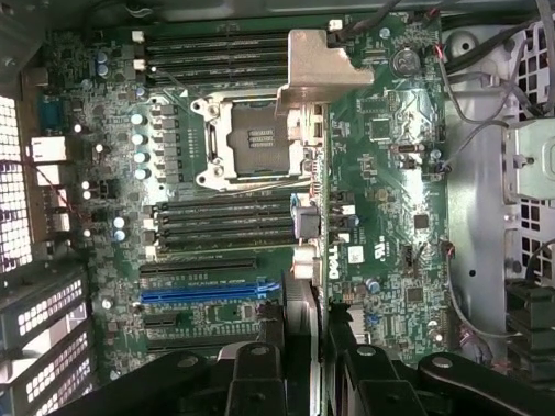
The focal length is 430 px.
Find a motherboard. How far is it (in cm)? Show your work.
Location: (217, 200)
Opposite edges: (45, 207), (445, 184)
Apparent size = √((445 - 45)² + (207 - 184)²) = 401 px
Real size ≈ 30.3 cm
Distance from the camera = focal length × real size / apparent size = 430 × 30.3 / 401 = 32.5 cm
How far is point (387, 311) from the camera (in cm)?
34.3
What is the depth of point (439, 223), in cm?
33.9
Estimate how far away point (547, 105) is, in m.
0.27
